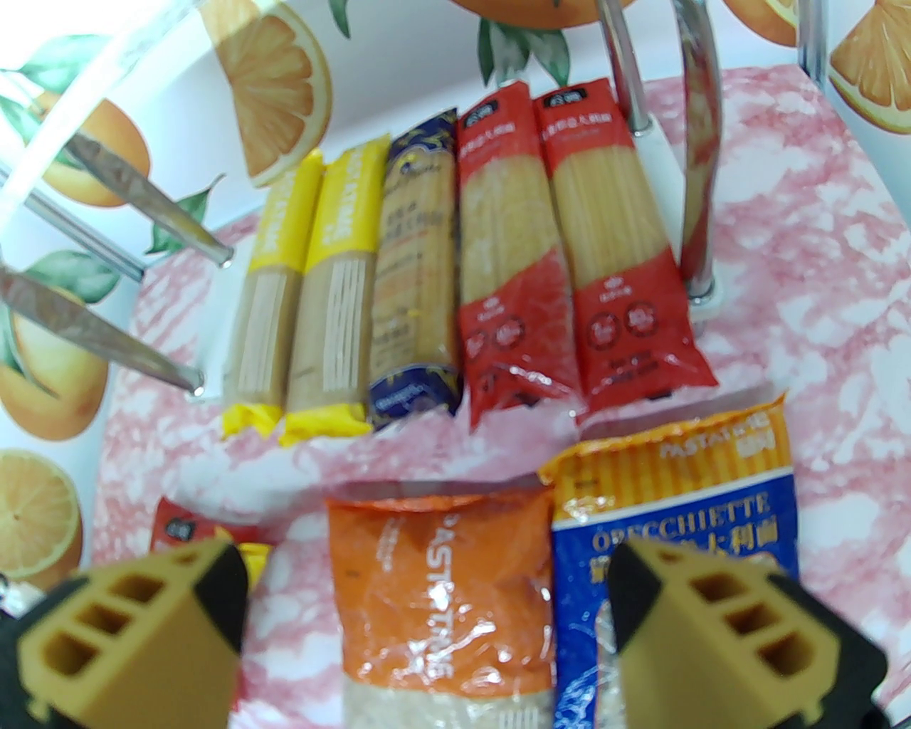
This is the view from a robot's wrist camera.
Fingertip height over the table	25.0 cm.
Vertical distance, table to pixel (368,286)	8.9 cm.
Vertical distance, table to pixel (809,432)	0.0 cm.
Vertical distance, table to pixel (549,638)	2.6 cm.
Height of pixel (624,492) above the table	4.1 cm.
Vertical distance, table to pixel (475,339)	10.3 cm.
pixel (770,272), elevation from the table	0.0 cm.
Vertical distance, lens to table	34.3 cm.
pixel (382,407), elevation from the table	9.3 cm.
